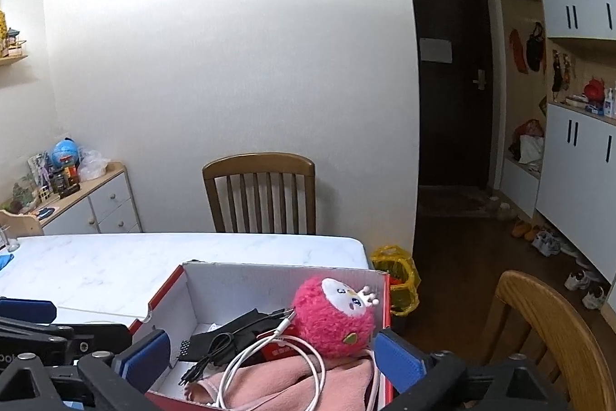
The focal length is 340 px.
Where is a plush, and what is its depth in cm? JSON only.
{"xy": [333, 317], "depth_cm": 33.7}
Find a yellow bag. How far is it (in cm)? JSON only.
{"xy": [391, 259], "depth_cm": 138.1}
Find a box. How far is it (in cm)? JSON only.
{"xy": [201, 294], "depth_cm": 47.3}
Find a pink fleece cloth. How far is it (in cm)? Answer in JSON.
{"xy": [277, 389], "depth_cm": 32.0}
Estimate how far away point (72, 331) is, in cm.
14.3
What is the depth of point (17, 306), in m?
0.196
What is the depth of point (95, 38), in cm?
113.1
